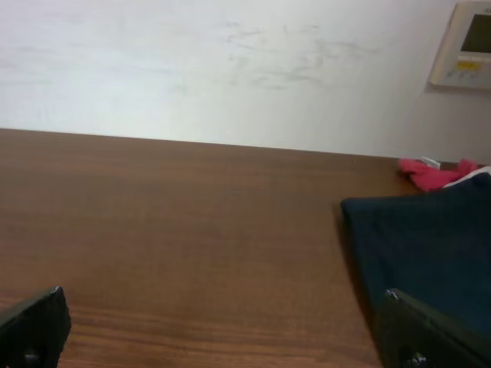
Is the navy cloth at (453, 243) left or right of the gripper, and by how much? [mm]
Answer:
Right: 251 mm
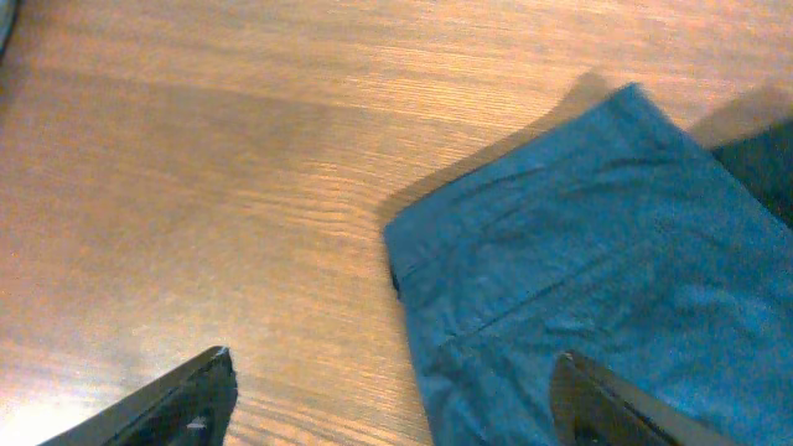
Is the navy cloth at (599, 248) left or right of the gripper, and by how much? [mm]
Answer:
Right: 135 mm
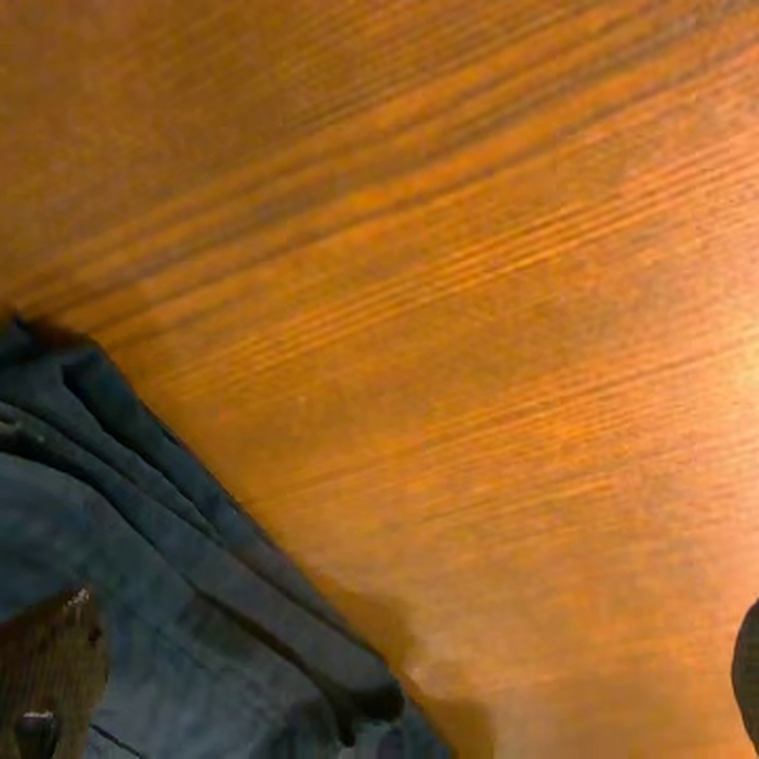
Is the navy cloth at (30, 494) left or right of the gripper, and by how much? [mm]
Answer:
Left: 149 mm
